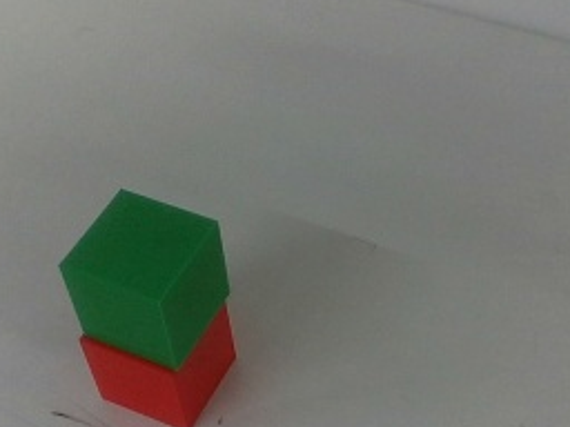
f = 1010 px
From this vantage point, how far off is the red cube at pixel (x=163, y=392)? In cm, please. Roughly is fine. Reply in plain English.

The red cube at pixel (x=163, y=392) is at a depth of 46 cm.

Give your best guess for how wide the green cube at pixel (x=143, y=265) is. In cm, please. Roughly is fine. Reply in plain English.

Side to side, the width of the green cube at pixel (x=143, y=265) is about 7 cm.

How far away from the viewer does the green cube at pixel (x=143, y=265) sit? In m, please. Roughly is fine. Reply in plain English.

Looking through the camera, the green cube at pixel (x=143, y=265) is about 0.41 m away.

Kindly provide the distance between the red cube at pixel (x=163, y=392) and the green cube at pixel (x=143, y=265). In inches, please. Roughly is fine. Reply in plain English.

The red cube at pixel (x=163, y=392) and the green cube at pixel (x=143, y=265) sit about 3 in from each other.

